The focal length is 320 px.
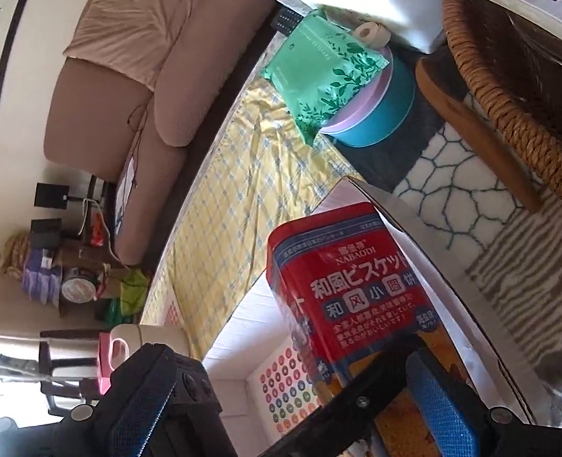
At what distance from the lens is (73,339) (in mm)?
1293

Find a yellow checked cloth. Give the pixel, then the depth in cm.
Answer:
[236,185], 47.0 cm

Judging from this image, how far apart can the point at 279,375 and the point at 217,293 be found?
18.8 cm

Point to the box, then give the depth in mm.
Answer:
(241, 330), 304 mm

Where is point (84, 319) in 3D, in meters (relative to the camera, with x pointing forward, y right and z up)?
(1.850, -1.379, -0.594)

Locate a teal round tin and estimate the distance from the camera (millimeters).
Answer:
(381, 113), 249 millimeters

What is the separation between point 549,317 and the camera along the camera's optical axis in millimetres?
141

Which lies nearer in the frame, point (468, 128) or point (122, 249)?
point (468, 128)

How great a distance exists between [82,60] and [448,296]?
1.71 meters

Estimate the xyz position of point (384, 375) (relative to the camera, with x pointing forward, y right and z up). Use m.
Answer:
(0.103, 0.038, -0.053)

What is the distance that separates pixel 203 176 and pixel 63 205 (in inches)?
62.32

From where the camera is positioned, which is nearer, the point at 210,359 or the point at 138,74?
the point at 210,359

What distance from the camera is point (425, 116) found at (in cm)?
24.2

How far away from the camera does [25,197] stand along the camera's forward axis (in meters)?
1.58

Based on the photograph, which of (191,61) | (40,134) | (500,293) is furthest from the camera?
(40,134)

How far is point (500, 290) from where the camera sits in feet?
0.57

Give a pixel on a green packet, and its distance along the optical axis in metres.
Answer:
(324, 71), 0.231 metres

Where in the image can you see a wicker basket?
[557,144]

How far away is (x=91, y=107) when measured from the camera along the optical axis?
1314mm

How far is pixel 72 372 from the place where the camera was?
143.8 cm

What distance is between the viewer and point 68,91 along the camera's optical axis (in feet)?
4.05

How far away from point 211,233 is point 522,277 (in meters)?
0.45
